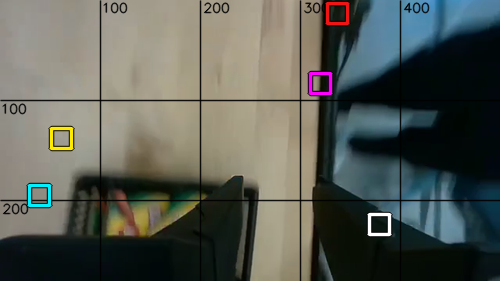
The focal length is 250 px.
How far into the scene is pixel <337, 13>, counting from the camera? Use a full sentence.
The z-distance from the camera to pixel <337, 13> is 0.373 m.
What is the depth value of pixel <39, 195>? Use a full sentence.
The camera sees pixel <39, 195> at a depth of 0.227 m.
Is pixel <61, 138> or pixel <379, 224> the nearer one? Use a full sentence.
Out of pixel <61, 138> and pixel <379, 224>, closest to the camera is pixel <379, 224>.
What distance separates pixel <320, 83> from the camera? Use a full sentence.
Judging by eye, pixel <320, 83> is 0.366 m from the camera.
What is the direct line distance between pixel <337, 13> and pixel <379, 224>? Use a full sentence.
The real-world distance between pixel <337, 13> and pixel <379, 224> is approximately 0.387 m.
